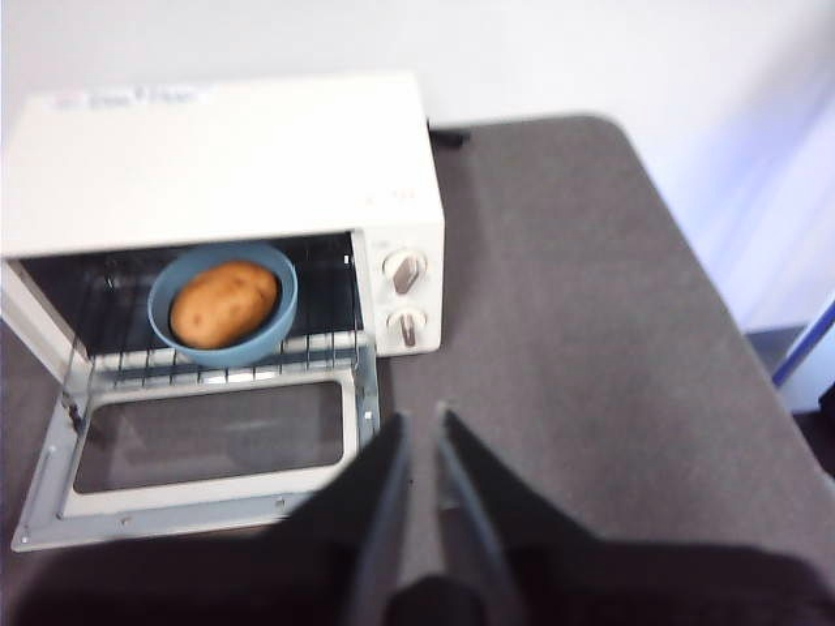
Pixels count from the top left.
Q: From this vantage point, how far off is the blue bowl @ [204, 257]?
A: Approximately 51.2 cm
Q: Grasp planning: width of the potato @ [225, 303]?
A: Approximately 6.3 cm
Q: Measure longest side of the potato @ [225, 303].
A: Approximately 9.3 cm
